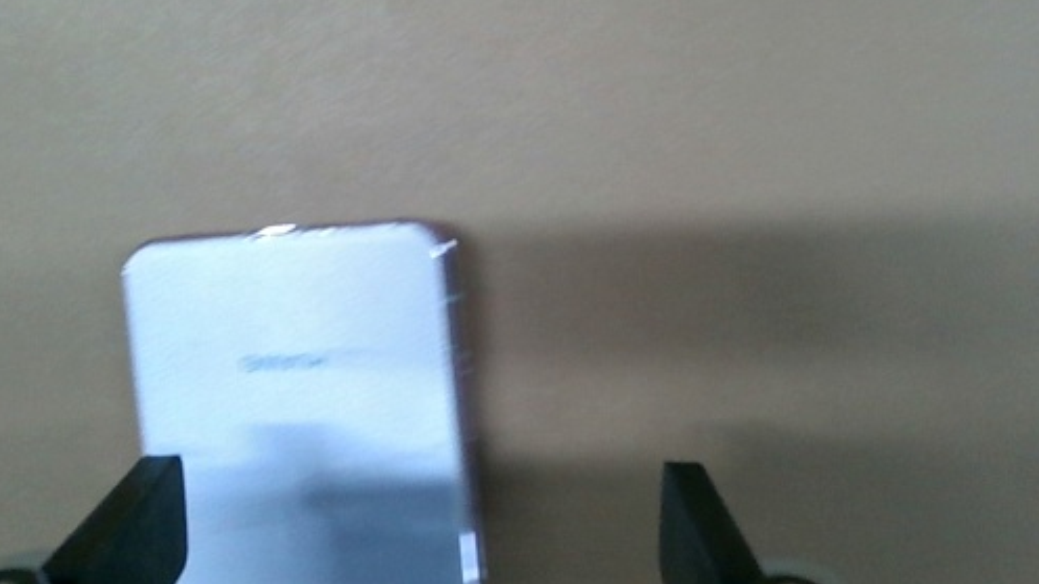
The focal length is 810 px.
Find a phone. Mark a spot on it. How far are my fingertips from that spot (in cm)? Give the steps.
Where the fingertips would meet: at (431, 482), depth ≈ 16.4 cm
Phone: at (300, 361), depth ≈ 17.8 cm
Forward = object depth - fingertip depth = 17.8 - 16.4 = 1.4 cm
Right of the fingertips ≈ -3.0 cm
Down from the fingertips ≈ -2.2 cm
Total distance = √(forward² + right² + down²) = √(1.4² + (-3.0)² + (-2.2)²) = 4.0 cm
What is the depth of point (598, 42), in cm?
18.7
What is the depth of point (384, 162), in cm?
19.2
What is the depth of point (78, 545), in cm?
11.8
